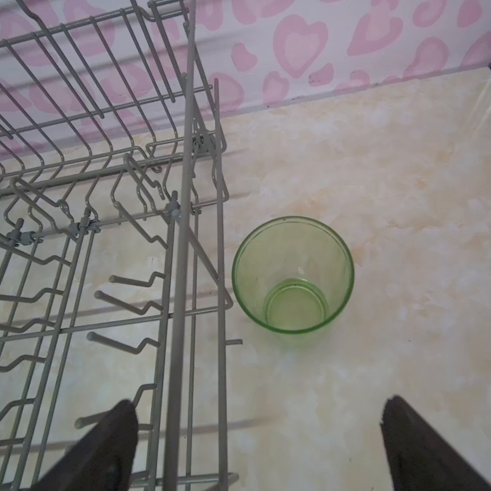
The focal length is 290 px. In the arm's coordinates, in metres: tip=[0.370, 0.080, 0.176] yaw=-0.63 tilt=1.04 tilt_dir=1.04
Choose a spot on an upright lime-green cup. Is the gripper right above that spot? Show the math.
Upright lime-green cup: pixel (293, 280)
Spot straight below the gripper: (288, 434)
Error right in the picture ≈ 0.013 m
Error up in the picture ≈ 0.121 m
Picture right, in the arm's axes = (cos(yaw), sin(yaw)) = (cos(-0.63), sin(-0.63)) = (0.808, -0.589)
Picture up, in the arm's axes = (-sin(yaw), cos(yaw)) = (0.589, 0.808)
Move = error right × picture right + error up × picture up = 0.013 × (0.808, -0.589) + 0.121 × (0.589, 0.808) = (0.082, 0.090) m
Goal = tip + move = (0.370, 0.080) + (0.082, 0.090) = (0.452, 0.170) m
Distance to move = √(0.082² + 0.090²) = 0.122 m
Lined up (within 0.02 m)? 0.122 ≥ 0.02, so no
